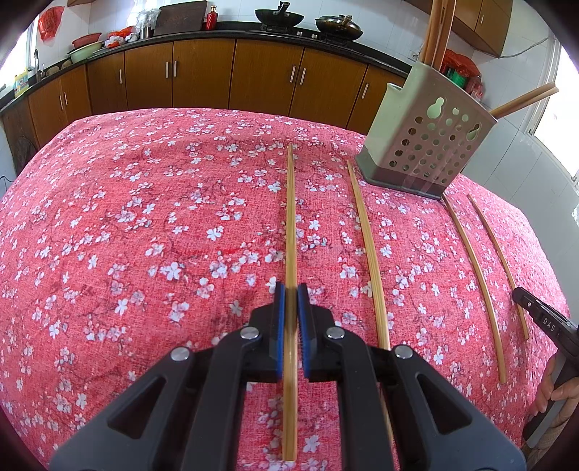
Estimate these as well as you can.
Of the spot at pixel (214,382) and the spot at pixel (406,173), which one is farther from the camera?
the spot at pixel (406,173)
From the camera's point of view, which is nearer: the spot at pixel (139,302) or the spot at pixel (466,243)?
the spot at pixel (139,302)
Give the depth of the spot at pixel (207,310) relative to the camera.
11.2 cm
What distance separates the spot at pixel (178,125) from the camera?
23.3 cm
